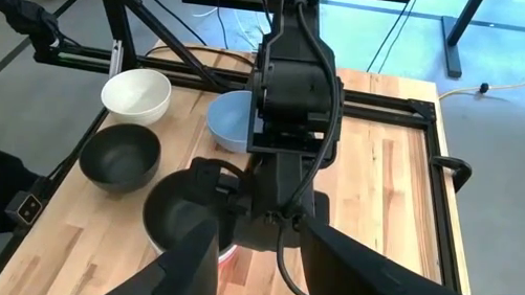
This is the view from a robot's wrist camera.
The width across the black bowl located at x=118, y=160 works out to 14.7 centimetres.
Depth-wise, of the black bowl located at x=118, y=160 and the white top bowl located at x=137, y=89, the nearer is the black bowl.
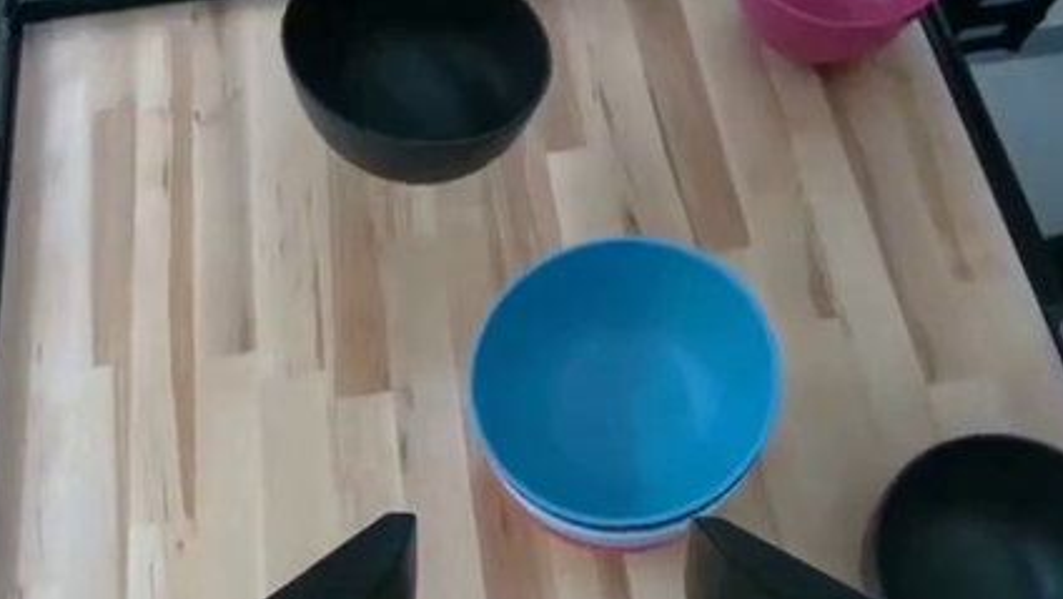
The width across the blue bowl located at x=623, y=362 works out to 14.8 centimetres.
